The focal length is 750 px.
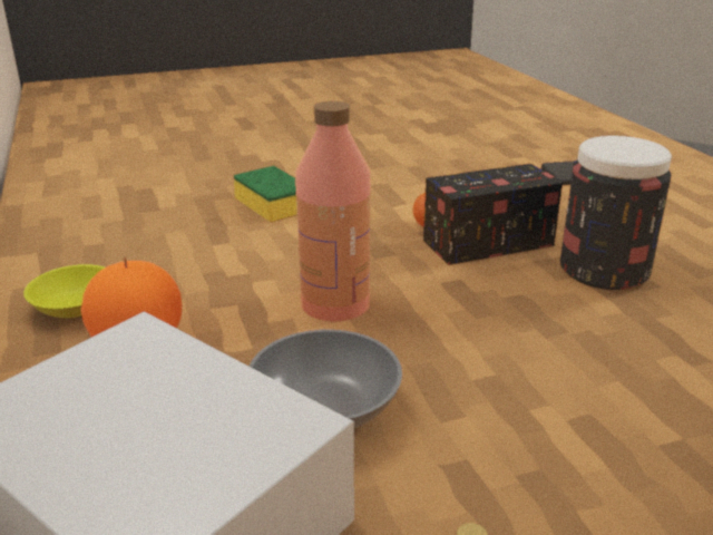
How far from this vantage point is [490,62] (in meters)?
1.588

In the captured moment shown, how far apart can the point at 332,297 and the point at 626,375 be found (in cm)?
25.6

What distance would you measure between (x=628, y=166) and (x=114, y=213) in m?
0.581

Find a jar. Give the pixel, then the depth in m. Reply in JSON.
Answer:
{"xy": [615, 212], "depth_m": 0.689}

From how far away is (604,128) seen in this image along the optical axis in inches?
46.65

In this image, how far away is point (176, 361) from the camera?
48.9cm

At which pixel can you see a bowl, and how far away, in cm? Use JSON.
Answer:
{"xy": [334, 371], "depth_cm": 60.2}

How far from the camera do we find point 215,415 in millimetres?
441

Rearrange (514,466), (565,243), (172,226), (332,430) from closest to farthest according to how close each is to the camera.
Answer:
1. (332,430)
2. (514,466)
3. (565,243)
4. (172,226)

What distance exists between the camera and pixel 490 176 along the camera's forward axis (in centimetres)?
79.5

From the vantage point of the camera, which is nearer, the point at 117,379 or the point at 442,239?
the point at 117,379

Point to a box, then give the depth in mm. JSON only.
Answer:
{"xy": [490, 212], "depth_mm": 766}

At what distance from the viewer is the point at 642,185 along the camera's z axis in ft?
2.216

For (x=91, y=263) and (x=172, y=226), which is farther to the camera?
(x=172, y=226)

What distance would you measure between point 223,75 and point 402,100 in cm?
39.7

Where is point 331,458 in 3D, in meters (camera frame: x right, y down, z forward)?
(-0.014, 0.109, 0.429)

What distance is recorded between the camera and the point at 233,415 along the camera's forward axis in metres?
0.441

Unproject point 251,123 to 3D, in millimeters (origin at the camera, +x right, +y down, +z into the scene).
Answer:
(-171, -234, 1216)

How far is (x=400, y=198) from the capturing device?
0.935 metres

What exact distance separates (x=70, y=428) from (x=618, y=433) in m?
0.375
